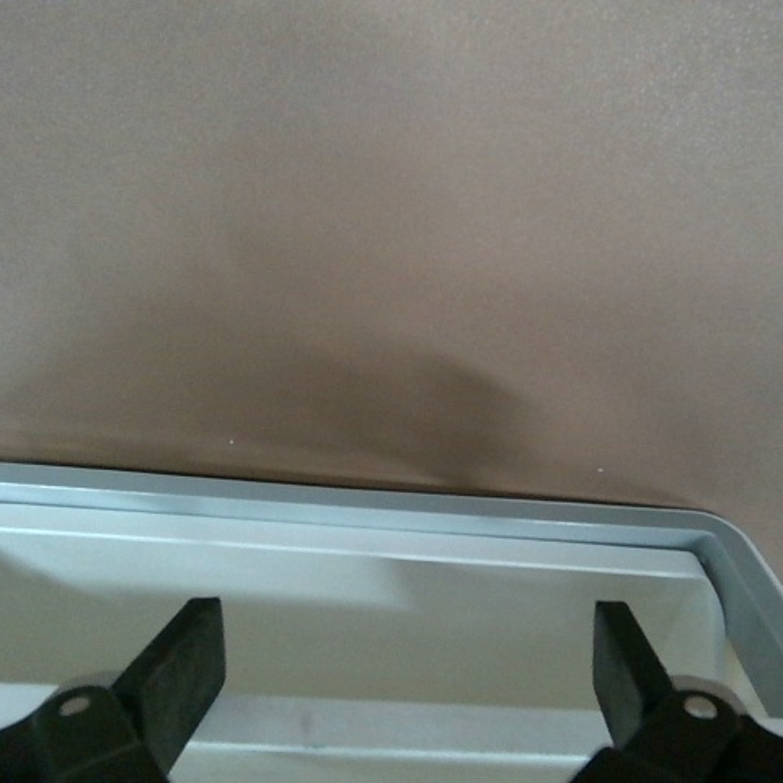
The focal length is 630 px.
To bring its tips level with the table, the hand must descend 64mm.
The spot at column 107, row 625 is 28mm above the table.
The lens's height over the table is 178mm.
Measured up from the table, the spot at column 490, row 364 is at 0mm.
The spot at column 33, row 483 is 18mm above the table.
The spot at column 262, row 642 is 26mm above the table.
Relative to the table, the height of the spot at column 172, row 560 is 29mm.
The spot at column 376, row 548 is 26mm above the table.
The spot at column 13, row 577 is 31mm above the table.
